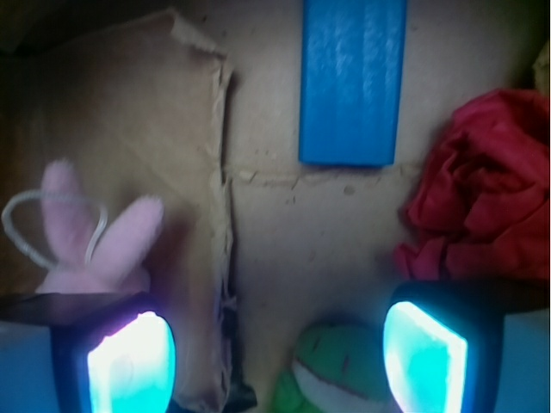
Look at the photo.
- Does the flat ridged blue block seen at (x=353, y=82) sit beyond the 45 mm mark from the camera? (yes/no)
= yes
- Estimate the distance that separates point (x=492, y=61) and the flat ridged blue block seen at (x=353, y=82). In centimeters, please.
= 5.3
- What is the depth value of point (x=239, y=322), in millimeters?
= 124
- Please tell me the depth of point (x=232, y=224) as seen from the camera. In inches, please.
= 4.7
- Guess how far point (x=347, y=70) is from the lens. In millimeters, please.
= 83
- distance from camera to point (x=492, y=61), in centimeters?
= 8.8
